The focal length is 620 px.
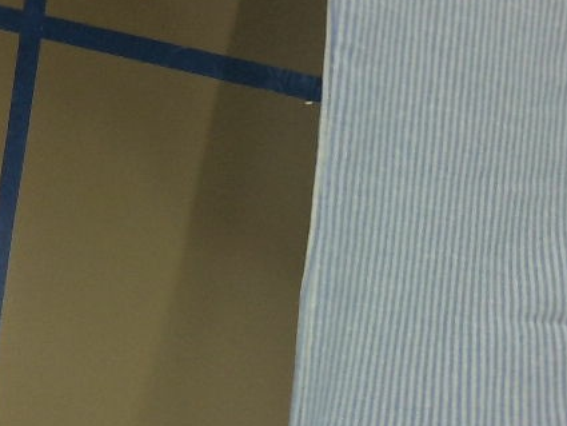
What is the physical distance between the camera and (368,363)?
8.36 inches

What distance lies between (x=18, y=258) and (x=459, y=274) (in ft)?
0.626

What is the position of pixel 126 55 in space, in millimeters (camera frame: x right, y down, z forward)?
(-66, -66, 261)

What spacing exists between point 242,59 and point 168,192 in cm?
6.4

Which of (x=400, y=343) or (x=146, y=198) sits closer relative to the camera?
(x=400, y=343)

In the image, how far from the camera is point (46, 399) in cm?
28.2

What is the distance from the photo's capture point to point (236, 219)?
0.866 feet

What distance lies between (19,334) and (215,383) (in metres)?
0.095

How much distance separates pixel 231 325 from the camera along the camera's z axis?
10.64 inches

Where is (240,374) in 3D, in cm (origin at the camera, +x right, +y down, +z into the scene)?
(-1.9, 7.2, 27.3)

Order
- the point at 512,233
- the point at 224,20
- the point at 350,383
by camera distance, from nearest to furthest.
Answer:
the point at 350,383
the point at 512,233
the point at 224,20

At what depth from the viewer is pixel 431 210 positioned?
0.228 m

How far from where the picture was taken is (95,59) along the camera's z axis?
0.861 feet

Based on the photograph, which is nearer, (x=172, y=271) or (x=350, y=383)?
(x=350, y=383)

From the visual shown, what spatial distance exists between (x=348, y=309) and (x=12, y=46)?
18.1 cm

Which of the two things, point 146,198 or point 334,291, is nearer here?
point 334,291

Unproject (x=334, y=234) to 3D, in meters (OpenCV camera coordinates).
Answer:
(0.018, 0.008, 0.224)

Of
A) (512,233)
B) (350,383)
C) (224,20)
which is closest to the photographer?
(350,383)

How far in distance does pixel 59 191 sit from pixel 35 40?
65 mm

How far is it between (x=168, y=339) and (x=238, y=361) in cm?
3.3

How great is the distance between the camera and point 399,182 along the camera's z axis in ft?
0.748

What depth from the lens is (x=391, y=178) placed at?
0.748ft

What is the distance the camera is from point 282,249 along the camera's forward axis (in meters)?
0.264
